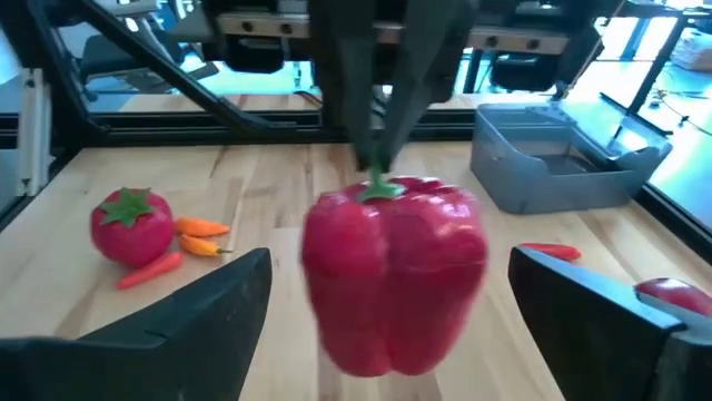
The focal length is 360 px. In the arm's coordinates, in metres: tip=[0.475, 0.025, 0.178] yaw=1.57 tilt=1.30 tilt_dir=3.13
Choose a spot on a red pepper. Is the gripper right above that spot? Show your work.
Red pepper: at (394, 251)
Spot straight below the gripper: (396, 263)
Error right in the image ≈ -0.001 m
Error up in the image ≈ 0.001 m
Image right, in the arm's axes = (cos(yaw), sin(yaw)) = (cos(1.57), sin(1.57)) = (0.001, 1.000)
Image up, in the arm's axes = (-sin(yaw), cos(yaw)) = (-1.000, 0.001)
Move = error right * image right + error up * image up = -0.001 * (0.001, 1.000) + 0.001 * (-1.000, 0.001) = (-0.001, -0.001) m
Target = tip + move = (0.475, 0.025) + (-0.001, -0.001) = (0.474, 0.024) m
Distance to move = sqrt((-0.001)^2 + (-0.001)^2) = 0.001 m
Lined up (within 0.02 m)? 0.001 < 0.02, so yes
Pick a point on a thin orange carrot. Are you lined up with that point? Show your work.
Thin orange carrot: at (201, 246)
Spot straight below the gripper: (396, 263)
Error right in the image ≈ -0.158 m
Error up in the image ≈ 0.177 m
Image right, in the arm's axes = (cos(yaw), sin(yaw)) = (cos(1.57), sin(1.57)) = (0.001, 1.000)
Image up, in the arm's axes = (-sin(yaw), cos(yaw)) = (-1.000, 0.001)
Move = error right * image right + error up * image up = -0.158 * (0.001, 1.000) + 0.177 * (-1.000, 0.001) = (-0.177, -0.158) m
Target = tip + move = (0.475, 0.025) + (-0.177, -0.158) = (0.298, -0.133) m
Distance to move = sqrt((-0.177)^2 + (-0.158)^2) = 0.237 m
Lined up (within 0.02 m)? 0.237 >= 0.02, so no
